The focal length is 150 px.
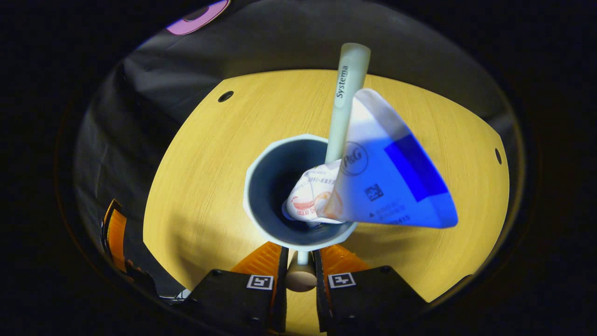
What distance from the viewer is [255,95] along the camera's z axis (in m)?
0.317

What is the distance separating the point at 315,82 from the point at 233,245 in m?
0.407

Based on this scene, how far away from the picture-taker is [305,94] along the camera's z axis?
0.919 ft

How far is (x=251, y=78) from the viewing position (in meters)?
0.365

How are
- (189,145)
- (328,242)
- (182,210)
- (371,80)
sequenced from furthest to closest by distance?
(189,145) → (371,80) → (182,210) → (328,242)

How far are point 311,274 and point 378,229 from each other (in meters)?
0.135

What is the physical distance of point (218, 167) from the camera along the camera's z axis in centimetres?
25.1

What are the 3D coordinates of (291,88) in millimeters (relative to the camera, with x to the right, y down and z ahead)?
(-17, -218, 298)

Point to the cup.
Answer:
[268, 186]

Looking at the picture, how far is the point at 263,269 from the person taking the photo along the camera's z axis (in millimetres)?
79

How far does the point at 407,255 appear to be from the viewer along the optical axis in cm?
13.8

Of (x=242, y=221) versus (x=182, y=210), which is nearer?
(x=242, y=221)

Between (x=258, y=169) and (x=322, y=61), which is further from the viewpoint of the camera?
(x=322, y=61)

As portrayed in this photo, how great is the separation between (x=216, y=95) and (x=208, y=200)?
0.397 metres

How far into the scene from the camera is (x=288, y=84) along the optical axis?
0.310 meters

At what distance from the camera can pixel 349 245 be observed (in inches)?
6.45

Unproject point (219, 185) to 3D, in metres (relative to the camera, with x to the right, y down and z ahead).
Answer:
(-0.140, 0.028, 0.235)

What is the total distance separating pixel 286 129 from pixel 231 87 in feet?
1.067
